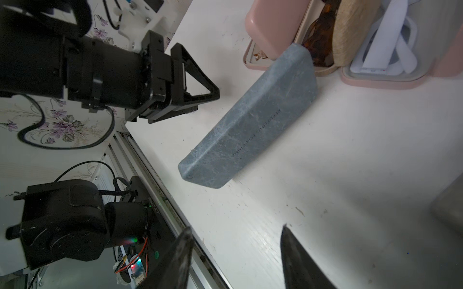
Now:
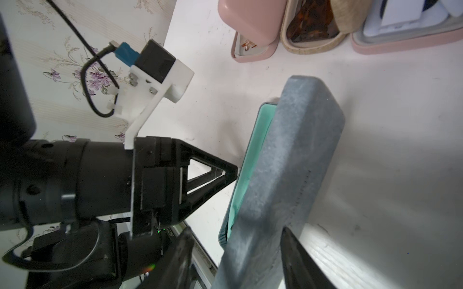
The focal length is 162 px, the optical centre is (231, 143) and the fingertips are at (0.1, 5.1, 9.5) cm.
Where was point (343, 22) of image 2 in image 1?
[338, 58]
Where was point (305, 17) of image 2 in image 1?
[310, 46]
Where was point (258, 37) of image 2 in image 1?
[270, 51]
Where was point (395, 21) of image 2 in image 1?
[371, 66]
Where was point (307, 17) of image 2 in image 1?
[311, 47]
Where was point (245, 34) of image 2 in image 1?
[261, 46]
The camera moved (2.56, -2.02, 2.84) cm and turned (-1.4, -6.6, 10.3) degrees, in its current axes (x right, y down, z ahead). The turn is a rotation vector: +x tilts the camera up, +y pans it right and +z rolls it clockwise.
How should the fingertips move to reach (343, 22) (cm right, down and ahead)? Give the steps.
Match in image 1: (338, 58)
Lens distortion: small
With the camera's turn undone = (338, 58) rotated by (1.4, 6.6, -10.3) degrees = (349, 24)
Disparity in x = 349 − 343 = 6 px, too small to triangulate
Estimated depth ≈ 11.8 cm
Right of the camera ≈ 8.2 cm
Down from the camera ≈ -8.2 cm
From the fingertips = (right, down, depth) − fingertips = (8.2, -8.2, 11.8) − (0.1, 5.1, 9.5) = (8.1, -13.3, 2.3) cm
Is that point where the fingertips would close? no
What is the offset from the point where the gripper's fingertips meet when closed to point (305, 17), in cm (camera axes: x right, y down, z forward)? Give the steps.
Match in image 1: (310, 46)
Lens distortion: small, but non-square pixels can throw off triangulation
Estimated depth ≈ 15.9 cm
Right of the camera ≈ 7.3 cm
Down from the camera ≈ -11.6 cm
From the fingertips = (right, down, depth) − fingertips = (7.3, -11.6, 15.9) − (0.1, 5.1, 9.5) = (7.2, -16.7, 6.4) cm
Is that point where the fingertips would close? no
